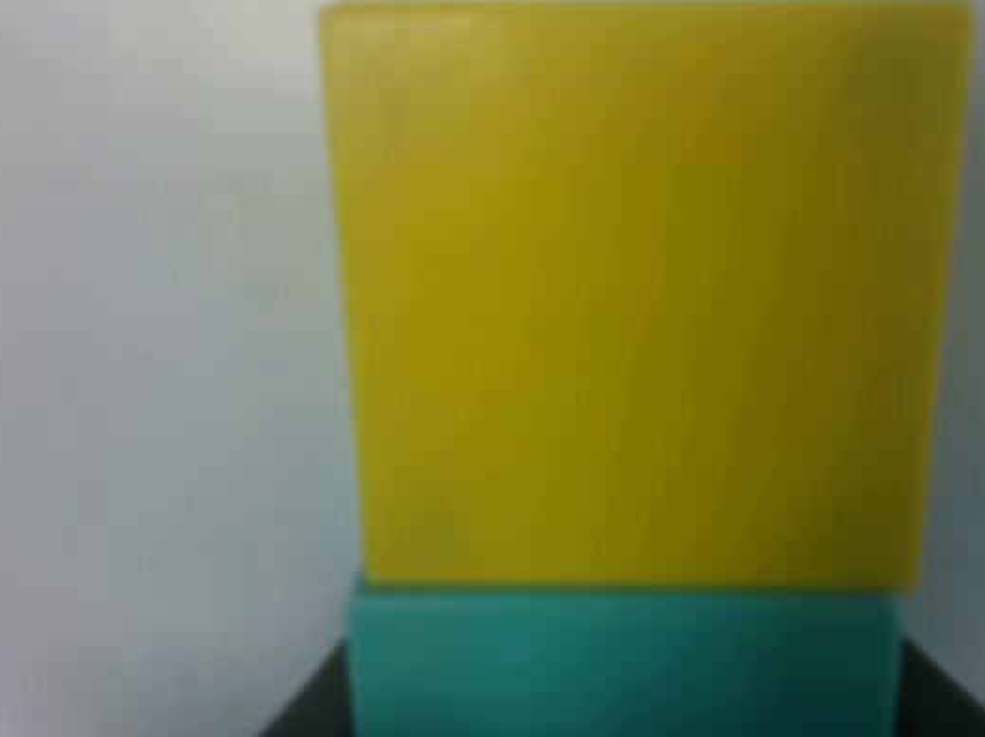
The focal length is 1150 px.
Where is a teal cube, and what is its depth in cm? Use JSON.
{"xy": [627, 707], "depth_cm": 8.9}
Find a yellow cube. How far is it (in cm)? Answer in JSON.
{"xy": [644, 291], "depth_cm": 8.0}
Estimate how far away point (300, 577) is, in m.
0.12
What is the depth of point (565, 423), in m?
0.08
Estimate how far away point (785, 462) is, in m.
0.09
